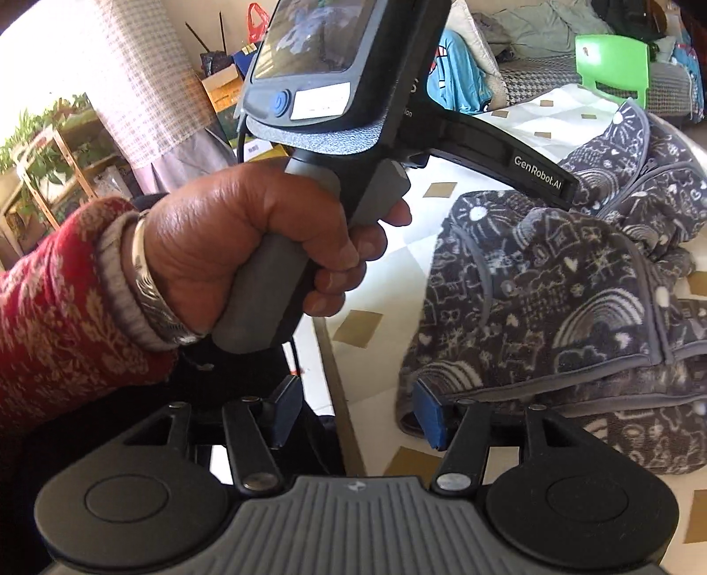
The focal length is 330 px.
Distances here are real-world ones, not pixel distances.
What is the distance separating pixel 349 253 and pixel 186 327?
0.254ft

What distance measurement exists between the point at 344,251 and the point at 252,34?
1.10 m

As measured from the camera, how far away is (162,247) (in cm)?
11.3

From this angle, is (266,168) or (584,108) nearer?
(266,168)

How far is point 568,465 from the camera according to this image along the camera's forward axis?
0.05 metres

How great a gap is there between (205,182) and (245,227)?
26mm

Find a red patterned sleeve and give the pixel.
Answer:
[58,319]

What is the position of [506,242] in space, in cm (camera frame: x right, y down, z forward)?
(11.7, -5.1, 23.5)

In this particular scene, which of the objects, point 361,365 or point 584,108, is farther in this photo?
point 584,108

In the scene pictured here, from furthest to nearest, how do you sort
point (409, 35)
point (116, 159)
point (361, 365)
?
point (116, 159)
point (361, 365)
point (409, 35)

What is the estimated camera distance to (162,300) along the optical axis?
4.61 inches

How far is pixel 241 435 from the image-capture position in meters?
0.07

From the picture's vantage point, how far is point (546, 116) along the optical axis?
65.2 cm

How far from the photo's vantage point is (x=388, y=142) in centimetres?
9.0

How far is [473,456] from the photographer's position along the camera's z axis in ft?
0.21

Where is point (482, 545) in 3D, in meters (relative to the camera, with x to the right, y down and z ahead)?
(0.020, 0.038, 0.039)

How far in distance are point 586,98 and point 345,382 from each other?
3.403ft

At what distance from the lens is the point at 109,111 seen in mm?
726
